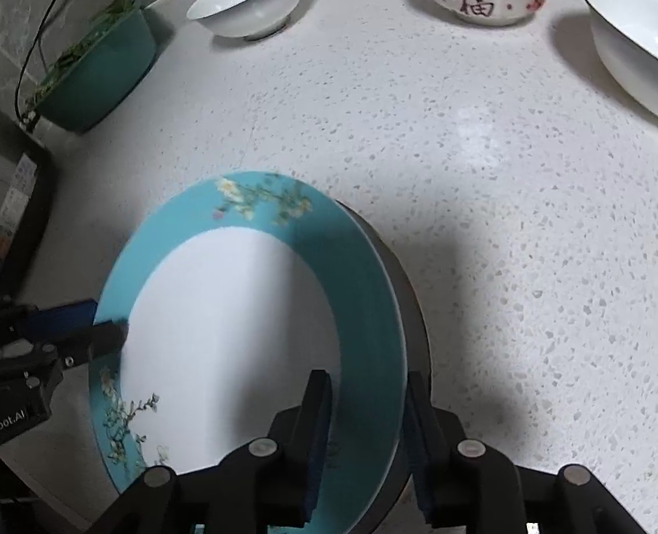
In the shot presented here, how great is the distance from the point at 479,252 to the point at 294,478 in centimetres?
11.2

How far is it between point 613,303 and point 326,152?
0.160 metres

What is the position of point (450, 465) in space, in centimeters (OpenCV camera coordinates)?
(2.6, 4.4, 6.7)

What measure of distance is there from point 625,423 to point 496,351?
0.063 meters

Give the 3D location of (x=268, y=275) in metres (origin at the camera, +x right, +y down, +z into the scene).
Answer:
(-0.027, 0.004, 0.154)

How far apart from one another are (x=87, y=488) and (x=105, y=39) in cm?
41.8

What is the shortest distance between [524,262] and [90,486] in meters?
0.273

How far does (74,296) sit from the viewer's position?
0.224 metres

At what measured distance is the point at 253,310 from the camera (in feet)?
0.495

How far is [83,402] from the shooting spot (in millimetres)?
181

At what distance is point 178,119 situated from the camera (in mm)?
268

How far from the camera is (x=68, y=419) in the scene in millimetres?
181

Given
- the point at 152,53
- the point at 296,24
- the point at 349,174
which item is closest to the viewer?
the point at 349,174

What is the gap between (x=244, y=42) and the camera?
0.296m

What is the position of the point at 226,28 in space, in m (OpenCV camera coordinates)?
(-0.098, -0.219, 0.263)

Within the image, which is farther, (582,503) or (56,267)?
(56,267)

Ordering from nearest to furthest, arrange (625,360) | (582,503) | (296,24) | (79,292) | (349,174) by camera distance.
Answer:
(582,503) → (625,360) → (349,174) → (79,292) → (296,24)

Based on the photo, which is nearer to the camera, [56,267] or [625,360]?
[625,360]

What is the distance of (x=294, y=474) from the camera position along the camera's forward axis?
70 millimetres

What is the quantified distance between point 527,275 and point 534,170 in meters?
0.056

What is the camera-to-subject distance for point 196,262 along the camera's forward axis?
0.567 ft

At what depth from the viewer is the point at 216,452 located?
0.133 metres
